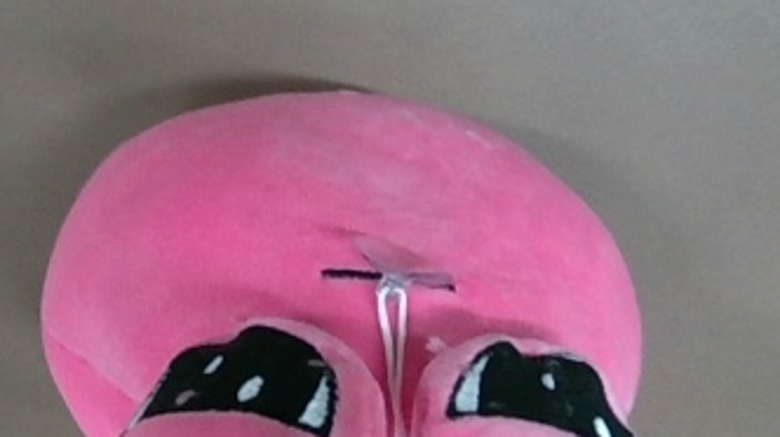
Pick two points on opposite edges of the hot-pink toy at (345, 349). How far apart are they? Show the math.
Physical size ≈ 18.5 cm
Edge pixels: (49, 361), (640, 339)
Size in the image = sqrt((640 - 49)^2 + (361 - 339)^2) = 591 px
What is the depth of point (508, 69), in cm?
33.2
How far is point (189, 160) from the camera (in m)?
0.250
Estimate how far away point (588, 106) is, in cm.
33.4
